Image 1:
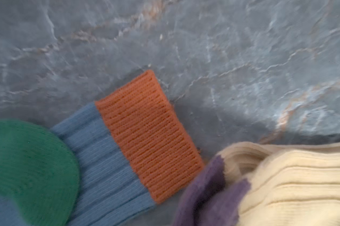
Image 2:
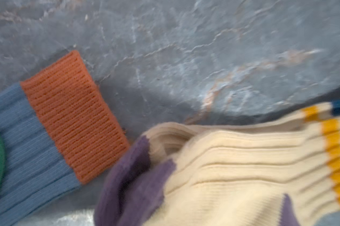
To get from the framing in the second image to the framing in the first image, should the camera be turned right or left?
left

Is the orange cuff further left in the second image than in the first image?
yes

